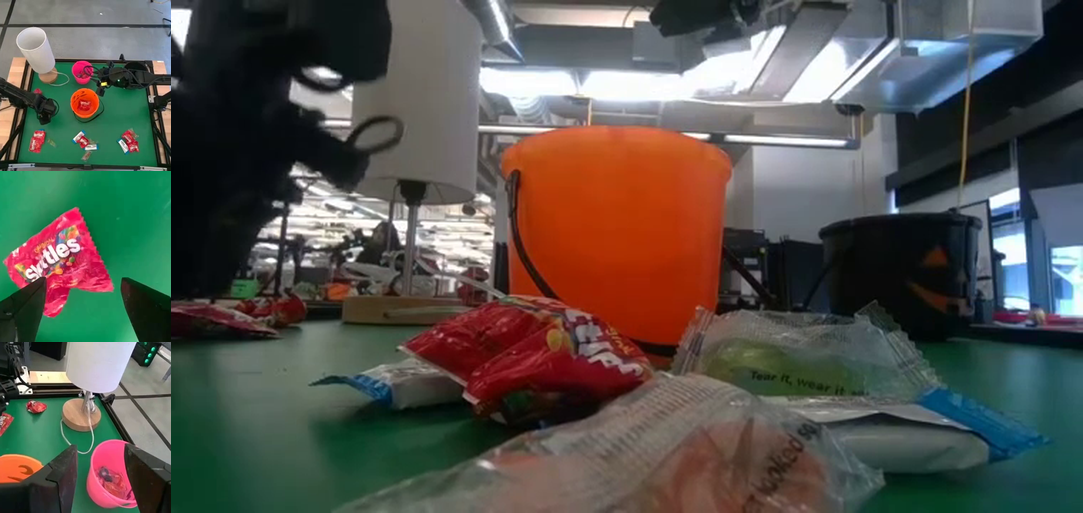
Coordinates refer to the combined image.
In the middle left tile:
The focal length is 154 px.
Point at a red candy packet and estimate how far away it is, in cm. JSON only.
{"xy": [59, 263], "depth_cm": 11.7}
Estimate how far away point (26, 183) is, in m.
0.112
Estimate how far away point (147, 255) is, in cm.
12.7
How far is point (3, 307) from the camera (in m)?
0.064
